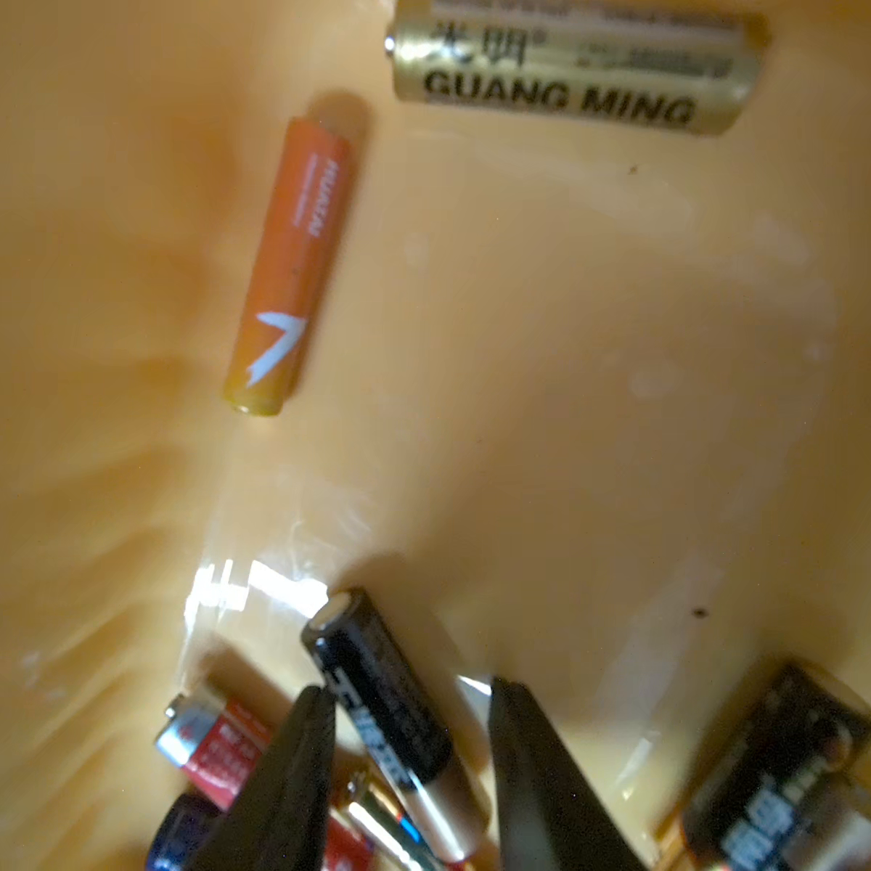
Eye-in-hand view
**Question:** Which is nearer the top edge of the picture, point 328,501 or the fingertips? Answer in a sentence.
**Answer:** Point 328,501 is nearer the top of the picture than the fingertips.

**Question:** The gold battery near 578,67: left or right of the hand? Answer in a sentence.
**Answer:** From the hand's current position, the gold battery near 578,67 is to the right.

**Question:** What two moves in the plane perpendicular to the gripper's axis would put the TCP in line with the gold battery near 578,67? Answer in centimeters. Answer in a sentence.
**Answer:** The alignment correction needed for the gold battery near 578,67 in gripper coordinates is 2.2 cm to the right and 9.9 cm up.

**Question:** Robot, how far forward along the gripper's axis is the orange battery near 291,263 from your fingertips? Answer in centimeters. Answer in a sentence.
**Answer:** Moving straight along its axis, the tool tip reaches the level of the orange battery near 291,263 after 1.6 cm.

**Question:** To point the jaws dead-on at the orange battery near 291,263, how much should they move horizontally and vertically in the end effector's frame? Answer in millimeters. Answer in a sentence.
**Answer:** In the end effector's frame, pointing the fingers straight at the orange battery near 291,263 calls for a shift of 18 mm to the left and 76 mm up.

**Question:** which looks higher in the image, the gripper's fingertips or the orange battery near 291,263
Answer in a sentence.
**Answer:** The orange battery near 291,263 is higher in the image.

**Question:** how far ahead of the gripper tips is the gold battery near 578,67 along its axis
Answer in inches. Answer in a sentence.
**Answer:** The fingertips would draw even with the gold battery near 578,67 after a forward move of 0.6 in.

